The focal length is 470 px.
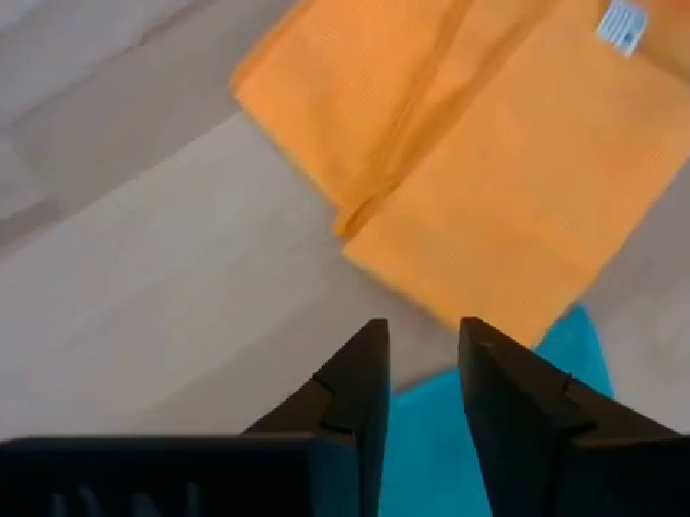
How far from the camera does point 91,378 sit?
22.4 centimetres

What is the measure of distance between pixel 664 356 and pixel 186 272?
25.2cm

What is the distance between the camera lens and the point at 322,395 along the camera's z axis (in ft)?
0.223

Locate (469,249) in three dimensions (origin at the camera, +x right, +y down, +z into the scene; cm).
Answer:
(6.0, -0.4, 21.9)

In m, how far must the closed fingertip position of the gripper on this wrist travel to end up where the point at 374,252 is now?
0.115

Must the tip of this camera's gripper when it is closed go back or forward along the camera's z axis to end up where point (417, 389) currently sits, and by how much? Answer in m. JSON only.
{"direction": "forward", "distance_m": 0.121}

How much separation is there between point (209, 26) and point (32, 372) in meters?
0.178

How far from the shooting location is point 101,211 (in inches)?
8.62

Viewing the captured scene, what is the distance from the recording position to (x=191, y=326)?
0.225 m

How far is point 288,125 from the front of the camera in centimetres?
21.7

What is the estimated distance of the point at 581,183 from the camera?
21.7 centimetres

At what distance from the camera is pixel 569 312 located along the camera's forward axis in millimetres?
233

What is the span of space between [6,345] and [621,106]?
309 mm

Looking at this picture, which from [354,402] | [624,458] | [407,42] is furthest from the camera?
[407,42]

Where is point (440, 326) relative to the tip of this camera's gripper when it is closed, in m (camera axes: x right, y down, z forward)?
(0.031, 0.014, 0.122)

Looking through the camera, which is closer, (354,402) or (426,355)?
(354,402)

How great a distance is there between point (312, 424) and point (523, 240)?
18.4 centimetres

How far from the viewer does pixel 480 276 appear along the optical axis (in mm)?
219

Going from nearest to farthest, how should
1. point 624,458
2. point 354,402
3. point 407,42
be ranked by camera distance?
point 624,458 → point 354,402 → point 407,42

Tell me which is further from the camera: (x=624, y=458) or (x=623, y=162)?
(x=623, y=162)

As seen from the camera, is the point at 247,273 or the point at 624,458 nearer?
the point at 624,458

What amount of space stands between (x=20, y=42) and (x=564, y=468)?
26.0cm

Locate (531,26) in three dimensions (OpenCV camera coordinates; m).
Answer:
(0.088, -0.110, 0.214)

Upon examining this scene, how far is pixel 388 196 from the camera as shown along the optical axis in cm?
21.6

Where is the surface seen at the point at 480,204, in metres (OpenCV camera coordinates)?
(0.065, -0.025, 0.217)

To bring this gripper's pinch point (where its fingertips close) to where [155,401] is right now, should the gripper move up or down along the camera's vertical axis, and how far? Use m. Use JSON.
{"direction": "down", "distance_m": 0.048}

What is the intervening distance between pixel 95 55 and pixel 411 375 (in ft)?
0.684
